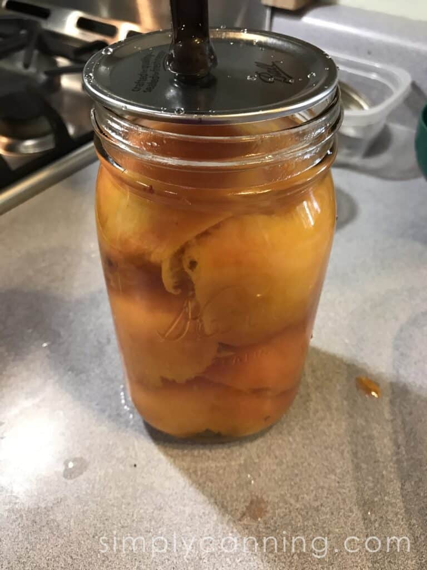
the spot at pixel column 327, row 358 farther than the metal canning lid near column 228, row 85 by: 0.12 meters
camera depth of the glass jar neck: 0.27 meters
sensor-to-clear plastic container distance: 0.51 meters
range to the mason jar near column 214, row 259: 0.28 meters
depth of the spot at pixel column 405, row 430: 0.35 meters
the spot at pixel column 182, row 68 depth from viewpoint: 0.27 meters
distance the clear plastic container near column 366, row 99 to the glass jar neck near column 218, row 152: 0.27 meters
